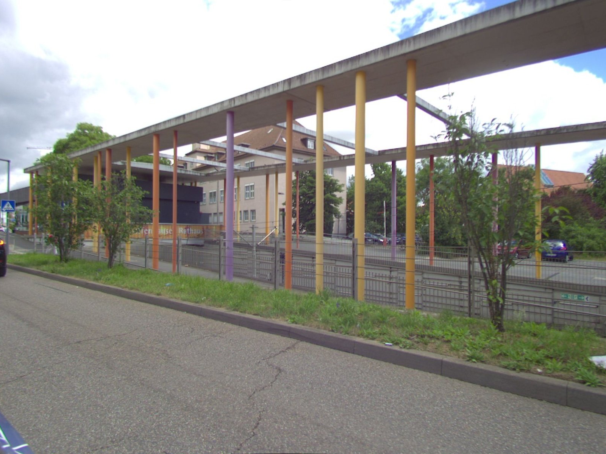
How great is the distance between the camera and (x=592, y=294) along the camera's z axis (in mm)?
15865

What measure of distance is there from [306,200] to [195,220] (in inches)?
455

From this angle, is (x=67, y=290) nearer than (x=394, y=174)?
Yes

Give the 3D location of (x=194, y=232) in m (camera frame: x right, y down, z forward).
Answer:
(-9.71, 0.51, 33.38)

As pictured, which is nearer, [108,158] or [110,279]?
[110,279]

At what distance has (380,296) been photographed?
73.0ft

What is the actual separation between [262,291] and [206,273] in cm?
494

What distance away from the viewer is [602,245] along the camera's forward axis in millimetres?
29598

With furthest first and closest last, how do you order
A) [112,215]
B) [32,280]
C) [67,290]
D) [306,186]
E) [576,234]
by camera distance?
[306,186]
[576,234]
[32,280]
[112,215]
[67,290]

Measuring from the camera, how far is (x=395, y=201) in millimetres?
53722

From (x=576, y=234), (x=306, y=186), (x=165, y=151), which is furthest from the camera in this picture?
(x=306, y=186)

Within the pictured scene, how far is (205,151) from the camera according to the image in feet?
228

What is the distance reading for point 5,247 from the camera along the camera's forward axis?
11419 millimetres

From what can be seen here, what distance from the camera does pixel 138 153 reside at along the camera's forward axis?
22.1 meters

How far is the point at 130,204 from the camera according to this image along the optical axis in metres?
11.5

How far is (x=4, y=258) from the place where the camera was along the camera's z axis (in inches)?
446

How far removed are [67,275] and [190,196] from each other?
24.5 m

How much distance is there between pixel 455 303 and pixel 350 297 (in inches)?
247

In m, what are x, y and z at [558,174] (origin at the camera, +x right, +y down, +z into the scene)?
(40.39, -8.07, 61.48)

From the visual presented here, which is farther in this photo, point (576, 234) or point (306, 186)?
point (306, 186)

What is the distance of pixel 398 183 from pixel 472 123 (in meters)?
54.2

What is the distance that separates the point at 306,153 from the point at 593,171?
3269 cm

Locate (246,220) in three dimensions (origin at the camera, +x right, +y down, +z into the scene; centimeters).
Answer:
(-830, -90, 5495)
